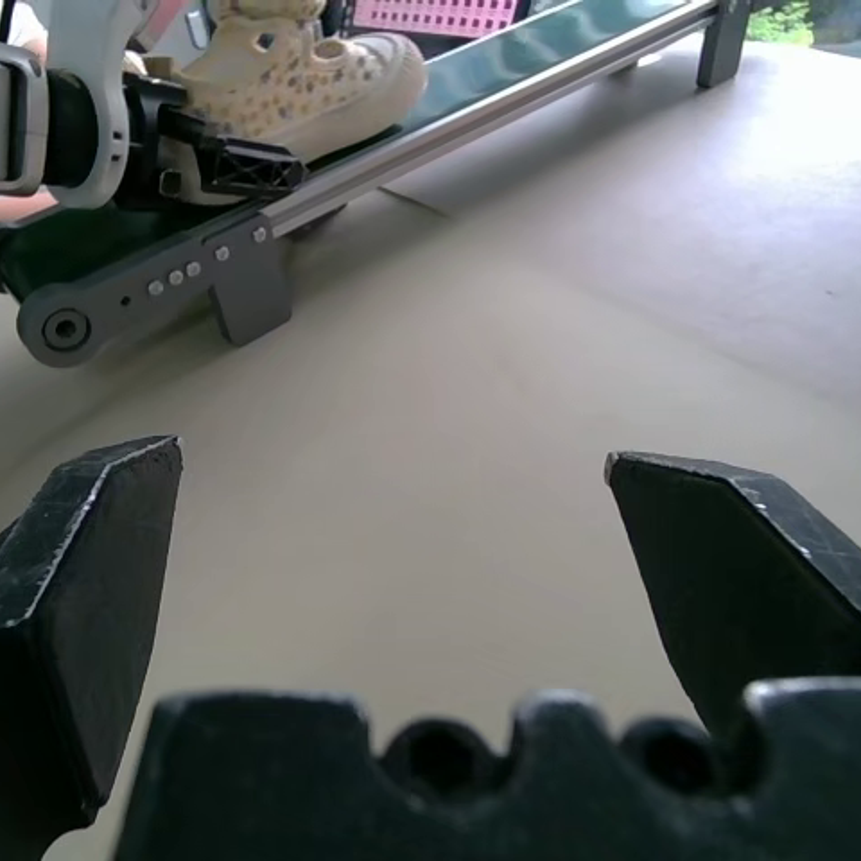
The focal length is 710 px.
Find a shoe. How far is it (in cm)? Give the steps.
Location: (271, 81)
Edges: (212, 39), (396, 123)
Apparent span = √((396 - 212)² + (123 - 39)²) = 202 px
True span ≈ 10.7 cm
Depth = focal length × true span / apparent span = 710 × 10.7 / 202 = 37.6 cm
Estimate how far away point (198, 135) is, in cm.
31.3
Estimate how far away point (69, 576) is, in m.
0.062
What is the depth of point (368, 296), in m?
0.383
